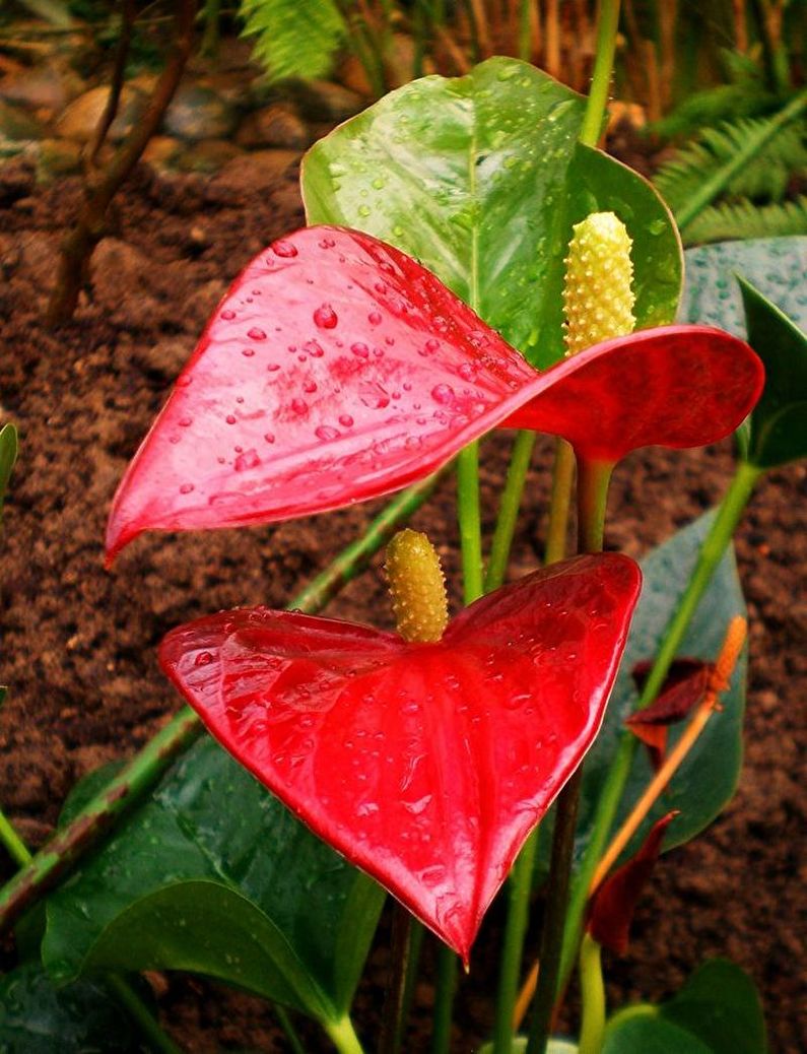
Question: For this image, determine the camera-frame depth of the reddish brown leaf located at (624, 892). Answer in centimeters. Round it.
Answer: ~39 centimeters

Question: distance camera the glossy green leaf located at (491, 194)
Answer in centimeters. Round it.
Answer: ~38 centimeters

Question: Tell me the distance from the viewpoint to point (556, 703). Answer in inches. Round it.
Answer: ~11 inches

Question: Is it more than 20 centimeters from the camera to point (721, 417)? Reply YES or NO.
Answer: YES

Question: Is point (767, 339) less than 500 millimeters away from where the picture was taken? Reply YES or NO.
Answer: YES

